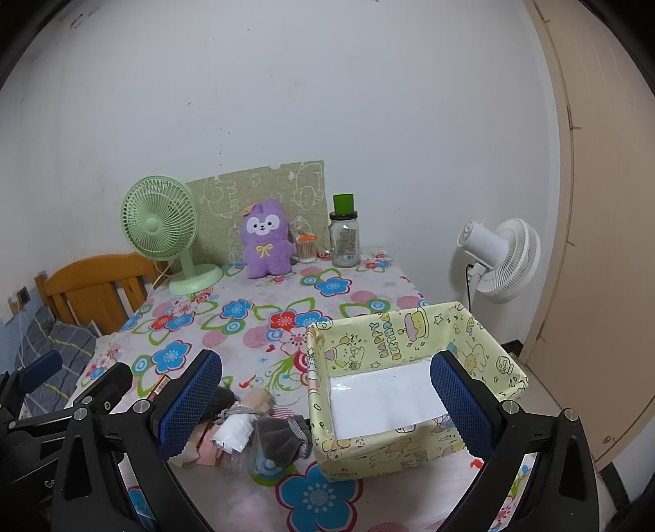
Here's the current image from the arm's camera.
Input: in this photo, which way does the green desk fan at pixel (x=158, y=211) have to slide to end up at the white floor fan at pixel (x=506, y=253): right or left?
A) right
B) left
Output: A
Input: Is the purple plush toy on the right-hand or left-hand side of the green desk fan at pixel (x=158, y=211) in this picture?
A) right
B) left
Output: A
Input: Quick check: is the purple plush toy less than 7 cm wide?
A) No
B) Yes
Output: A
